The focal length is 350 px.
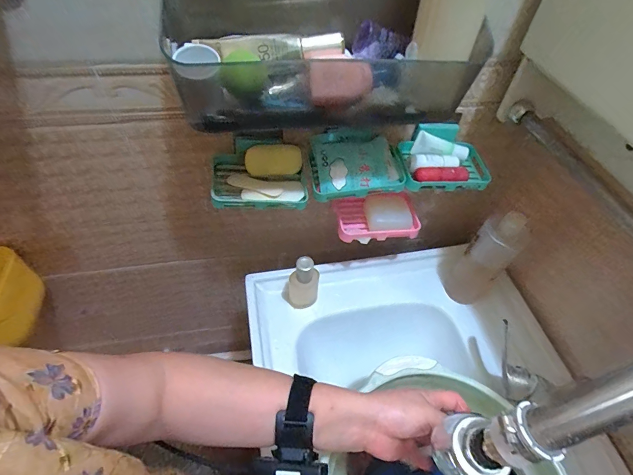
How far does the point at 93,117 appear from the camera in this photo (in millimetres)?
432

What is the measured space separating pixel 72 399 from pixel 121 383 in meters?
0.052

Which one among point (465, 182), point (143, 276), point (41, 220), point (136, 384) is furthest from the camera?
point (143, 276)

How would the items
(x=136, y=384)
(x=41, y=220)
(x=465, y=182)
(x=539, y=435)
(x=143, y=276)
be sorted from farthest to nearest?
(x=143, y=276), (x=41, y=220), (x=465, y=182), (x=136, y=384), (x=539, y=435)

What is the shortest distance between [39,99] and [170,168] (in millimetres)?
161

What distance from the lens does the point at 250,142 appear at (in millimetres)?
476

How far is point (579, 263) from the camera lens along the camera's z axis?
20.15 inches

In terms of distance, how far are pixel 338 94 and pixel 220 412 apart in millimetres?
323

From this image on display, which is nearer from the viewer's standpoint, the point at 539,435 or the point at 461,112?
the point at 539,435

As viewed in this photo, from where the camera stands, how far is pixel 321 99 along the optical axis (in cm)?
34.6

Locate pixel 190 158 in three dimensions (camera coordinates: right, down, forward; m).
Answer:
(-0.181, -0.113, 0.504)

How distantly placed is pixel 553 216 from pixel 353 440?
42.9 cm

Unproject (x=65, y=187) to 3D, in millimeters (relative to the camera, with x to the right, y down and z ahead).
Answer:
(-362, -72, 507)

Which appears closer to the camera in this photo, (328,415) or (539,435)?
(539,435)

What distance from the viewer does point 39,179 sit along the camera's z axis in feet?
1.608

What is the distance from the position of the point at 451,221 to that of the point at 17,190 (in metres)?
0.727

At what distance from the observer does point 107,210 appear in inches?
21.77

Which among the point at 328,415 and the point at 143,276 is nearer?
the point at 328,415

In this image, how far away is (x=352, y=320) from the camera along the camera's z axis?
62.2 cm

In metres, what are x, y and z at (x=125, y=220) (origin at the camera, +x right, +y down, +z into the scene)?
(-0.312, -0.028, 0.574)

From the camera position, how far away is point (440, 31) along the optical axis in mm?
319

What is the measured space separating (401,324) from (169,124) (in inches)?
19.27

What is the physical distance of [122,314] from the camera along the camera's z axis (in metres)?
0.762
